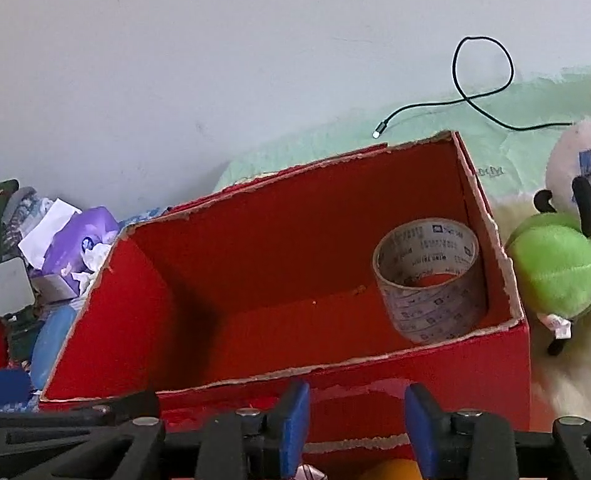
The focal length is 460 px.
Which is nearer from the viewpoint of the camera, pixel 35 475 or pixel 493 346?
pixel 35 475

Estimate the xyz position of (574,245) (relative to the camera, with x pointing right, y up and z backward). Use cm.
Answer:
(14.8, -0.1, -21.8)

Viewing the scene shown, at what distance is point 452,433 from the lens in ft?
0.29

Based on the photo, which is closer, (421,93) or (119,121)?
(421,93)

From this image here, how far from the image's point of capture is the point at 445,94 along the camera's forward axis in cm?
67.3

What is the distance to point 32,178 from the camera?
2.890 feet

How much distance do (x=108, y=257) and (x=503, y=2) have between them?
60.8cm

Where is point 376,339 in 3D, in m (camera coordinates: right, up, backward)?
(0.064, -0.080, -0.367)

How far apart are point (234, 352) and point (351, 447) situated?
20.0 cm

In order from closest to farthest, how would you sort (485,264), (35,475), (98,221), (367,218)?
(35,475) → (485,264) → (367,218) → (98,221)

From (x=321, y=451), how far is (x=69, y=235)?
598 millimetres

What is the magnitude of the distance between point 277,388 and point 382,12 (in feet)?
1.92

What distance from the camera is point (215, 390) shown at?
0.22 metres

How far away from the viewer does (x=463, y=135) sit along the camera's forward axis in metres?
0.57

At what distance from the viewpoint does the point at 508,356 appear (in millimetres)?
184

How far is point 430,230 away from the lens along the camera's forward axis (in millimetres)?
367

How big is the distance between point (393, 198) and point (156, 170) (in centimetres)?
59.0

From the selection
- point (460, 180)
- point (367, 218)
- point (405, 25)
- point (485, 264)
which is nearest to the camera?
point (485, 264)

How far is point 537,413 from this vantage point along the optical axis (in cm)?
25.7

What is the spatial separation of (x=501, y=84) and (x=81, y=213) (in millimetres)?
708

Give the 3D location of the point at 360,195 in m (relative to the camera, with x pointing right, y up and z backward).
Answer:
(0.050, 0.035, -0.361)

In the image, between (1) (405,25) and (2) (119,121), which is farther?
(2) (119,121)

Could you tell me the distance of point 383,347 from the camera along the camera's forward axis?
0.36 m
